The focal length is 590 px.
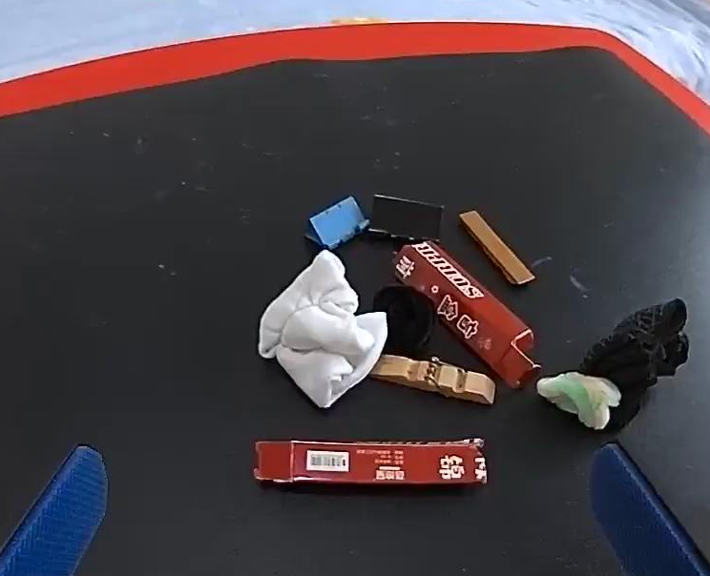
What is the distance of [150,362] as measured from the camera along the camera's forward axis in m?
0.265

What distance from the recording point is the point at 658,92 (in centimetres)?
50.2

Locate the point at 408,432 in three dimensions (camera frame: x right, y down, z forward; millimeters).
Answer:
(24, 63, 250)

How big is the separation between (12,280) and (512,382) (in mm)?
272

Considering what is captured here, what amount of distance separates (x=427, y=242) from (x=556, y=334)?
8.4 centimetres

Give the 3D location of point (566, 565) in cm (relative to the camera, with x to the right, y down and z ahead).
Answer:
(8.6, 11.3, 20.9)

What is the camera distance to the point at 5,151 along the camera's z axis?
1.229 feet

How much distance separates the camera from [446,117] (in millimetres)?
426

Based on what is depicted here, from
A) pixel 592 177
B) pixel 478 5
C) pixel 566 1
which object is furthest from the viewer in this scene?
pixel 566 1

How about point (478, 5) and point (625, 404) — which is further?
point (478, 5)

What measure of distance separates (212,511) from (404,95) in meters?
0.343

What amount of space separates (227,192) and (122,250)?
75mm

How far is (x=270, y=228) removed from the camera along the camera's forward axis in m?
0.331

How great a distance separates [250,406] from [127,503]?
0.069 m

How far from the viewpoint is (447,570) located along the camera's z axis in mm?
208

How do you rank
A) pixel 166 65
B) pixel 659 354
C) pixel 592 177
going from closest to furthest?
pixel 659 354 → pixel 592 177 → pixel 166 65

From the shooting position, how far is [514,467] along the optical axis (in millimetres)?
239

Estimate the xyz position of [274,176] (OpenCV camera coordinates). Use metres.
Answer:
(-0.051, -0.070, 0.363)

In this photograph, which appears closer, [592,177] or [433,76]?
[592,177]

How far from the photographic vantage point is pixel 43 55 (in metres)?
0.610

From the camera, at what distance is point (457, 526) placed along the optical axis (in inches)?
8.68

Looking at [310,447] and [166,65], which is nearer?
[310,447]

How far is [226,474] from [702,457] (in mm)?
223
